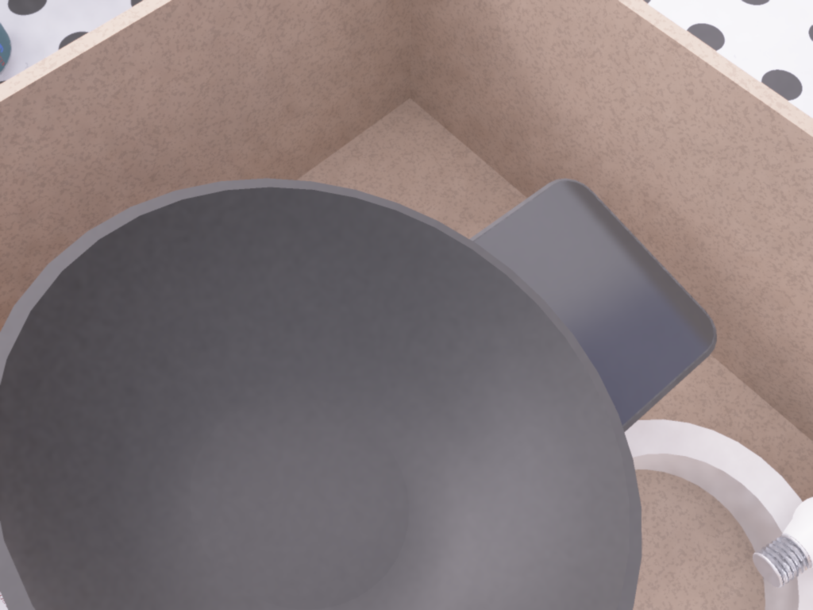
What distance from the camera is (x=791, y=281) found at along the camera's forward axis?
235mm

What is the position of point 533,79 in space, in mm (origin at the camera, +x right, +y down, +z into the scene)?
(46, -82, 269)

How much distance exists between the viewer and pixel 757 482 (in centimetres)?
24.9

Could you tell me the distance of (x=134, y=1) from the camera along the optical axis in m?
0.379

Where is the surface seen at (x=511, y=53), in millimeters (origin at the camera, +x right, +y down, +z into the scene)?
(38, -92, 270)

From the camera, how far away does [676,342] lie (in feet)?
0.728

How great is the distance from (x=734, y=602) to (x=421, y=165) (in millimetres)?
211

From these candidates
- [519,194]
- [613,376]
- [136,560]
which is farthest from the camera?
[519,194]

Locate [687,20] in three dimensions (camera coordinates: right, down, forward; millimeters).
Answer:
(143, -145, 376)

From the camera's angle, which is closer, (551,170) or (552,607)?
(552,607)

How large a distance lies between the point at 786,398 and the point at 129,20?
258 mm

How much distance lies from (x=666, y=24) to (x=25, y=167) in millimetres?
192

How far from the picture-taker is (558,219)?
0.232m

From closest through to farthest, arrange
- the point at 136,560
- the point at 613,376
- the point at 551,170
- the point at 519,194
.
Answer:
the point at 136,560, the point at 613,376, the point at 551,170, the point at 519,194

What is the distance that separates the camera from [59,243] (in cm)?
25.2

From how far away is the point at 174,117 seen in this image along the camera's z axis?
0.817ft

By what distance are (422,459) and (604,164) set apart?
13.7cm

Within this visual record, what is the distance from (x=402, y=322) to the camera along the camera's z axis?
20.2 cm

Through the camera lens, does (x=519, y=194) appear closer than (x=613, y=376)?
No

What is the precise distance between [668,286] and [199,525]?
0.153 meters

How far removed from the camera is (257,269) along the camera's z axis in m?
0.190

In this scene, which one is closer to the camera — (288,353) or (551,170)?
(288,353)

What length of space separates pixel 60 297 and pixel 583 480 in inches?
4.77
